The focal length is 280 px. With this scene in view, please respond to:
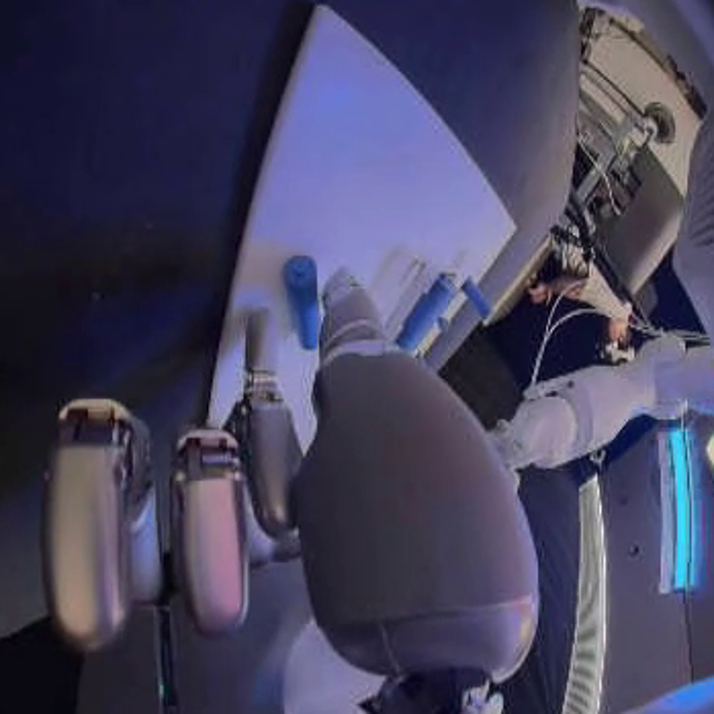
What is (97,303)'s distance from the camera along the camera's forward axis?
0.07m

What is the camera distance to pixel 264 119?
74 millimetres

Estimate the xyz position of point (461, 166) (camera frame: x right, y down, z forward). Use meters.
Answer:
(0.071, -0.101, 0.164)

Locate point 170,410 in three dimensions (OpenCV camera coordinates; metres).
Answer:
(-0.098, 0.021, 0.123)

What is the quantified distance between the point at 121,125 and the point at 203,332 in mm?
79

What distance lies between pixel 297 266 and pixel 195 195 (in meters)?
0.05

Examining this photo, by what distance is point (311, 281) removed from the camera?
4.61 inches

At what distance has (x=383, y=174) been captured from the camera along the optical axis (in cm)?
12.5

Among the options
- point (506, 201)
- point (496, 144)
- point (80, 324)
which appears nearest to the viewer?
point (80, 324)

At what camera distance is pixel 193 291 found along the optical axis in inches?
3.74

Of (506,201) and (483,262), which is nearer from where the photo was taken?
(506,201)

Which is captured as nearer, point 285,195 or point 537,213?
point 285,195

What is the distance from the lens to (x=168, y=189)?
6.5 centimetres

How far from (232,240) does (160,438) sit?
0.10 m

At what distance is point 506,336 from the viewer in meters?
2.50

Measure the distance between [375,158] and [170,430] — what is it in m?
0.16

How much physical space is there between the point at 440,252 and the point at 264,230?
0.17m

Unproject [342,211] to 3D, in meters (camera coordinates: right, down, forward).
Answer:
(-0.005, -0.054, 0.123)

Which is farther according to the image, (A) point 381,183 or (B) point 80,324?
(A) point 381,183

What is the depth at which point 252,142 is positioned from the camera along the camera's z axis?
7.6 centimetres

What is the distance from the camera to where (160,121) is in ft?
0.17

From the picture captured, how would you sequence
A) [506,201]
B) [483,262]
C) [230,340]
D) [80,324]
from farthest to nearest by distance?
1. [483,262]
2. [506,201]
3. [230,340]
4. [80,324]
